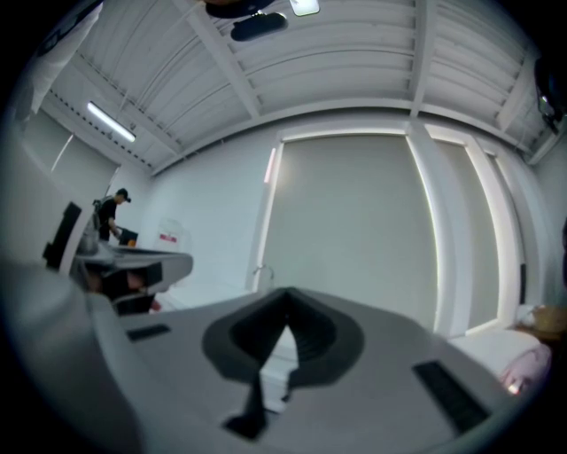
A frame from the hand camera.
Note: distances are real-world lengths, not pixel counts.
distance from the point at [361, 232] to the point at [380, 149] ... 96 centimeters
est. distance the point at [287, 211] to the point at [261, 243] ... 38 centimeters
the point at [324, 184] distance to camera ... 120 centimeters
the point at [380, 149] minus the point at [361, 232] depth ... 15 centimeters
the point at [182, 172] / the point at [324, 184] distance ... 249 centimeters
closer one (the point at [261, 243], the point at [182, 172]) ... the point at [261, 243]
the point at [287, 211] distance to camera ... 124 centimeters
